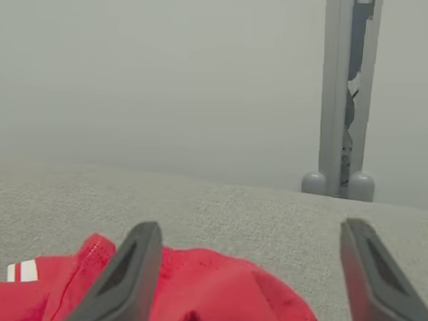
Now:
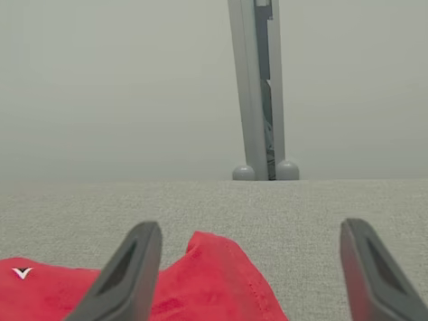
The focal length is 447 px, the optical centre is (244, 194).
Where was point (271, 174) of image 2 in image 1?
[343, 184]
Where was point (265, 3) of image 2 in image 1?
[368, 0]
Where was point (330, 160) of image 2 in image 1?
[411, 179]
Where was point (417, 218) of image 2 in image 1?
out of view
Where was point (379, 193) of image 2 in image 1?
out of view
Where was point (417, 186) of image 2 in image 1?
out of view
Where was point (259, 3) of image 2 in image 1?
out of view
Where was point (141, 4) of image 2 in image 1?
out of view
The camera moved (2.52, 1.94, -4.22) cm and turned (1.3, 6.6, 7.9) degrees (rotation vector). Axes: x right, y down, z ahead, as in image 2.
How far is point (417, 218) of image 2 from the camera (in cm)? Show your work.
In image 1: out of view, so can't triangulate
Depth by eye: about 36.6 cm
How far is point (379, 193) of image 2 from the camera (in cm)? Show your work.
In image 1: out of view, so can't triangulate
Depth by eye: about 41.1 cm
